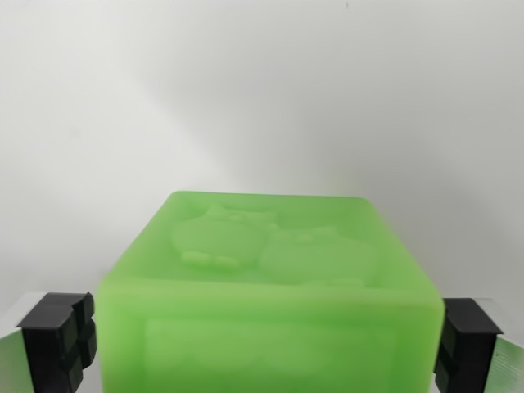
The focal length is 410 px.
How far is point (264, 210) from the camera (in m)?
0.097
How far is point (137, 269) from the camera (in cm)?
7.1
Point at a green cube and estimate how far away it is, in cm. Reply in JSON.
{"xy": [241, 294], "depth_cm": 6.8}
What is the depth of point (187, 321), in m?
0.067
